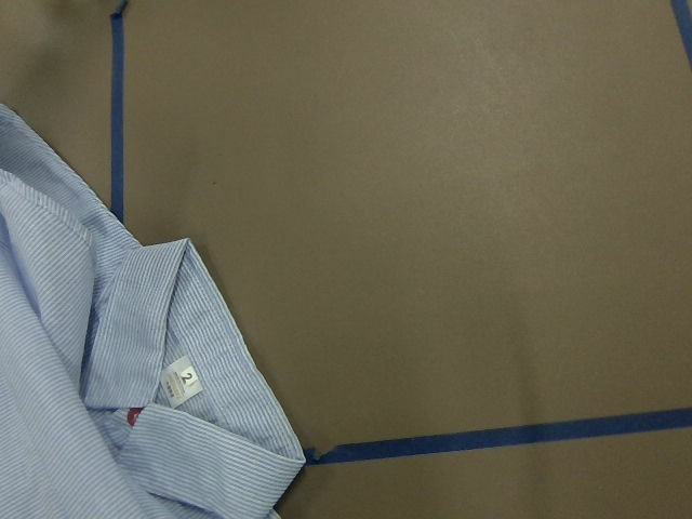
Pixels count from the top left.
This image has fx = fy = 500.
(1) Let me know the depth of the point at 322,68. Use mm.
Solution: 357mm from the camera.
(2) the depth at the point at 64,247 (mm)?
Solution: 314mm, roughly.
(3) Out of the point at 655,418 and the point at 173,70, which one is the farther away?
Solution: The point at 173,70 is the farther one.
(4) If I'm looking through this camera, how far away is the point at 550,78 (mm)?
Solution: I'd estimate 327mm.
(5) Work out how far the point at 590,319 is from the camera's viewpoint. Use mm.
Solution: 289mm.
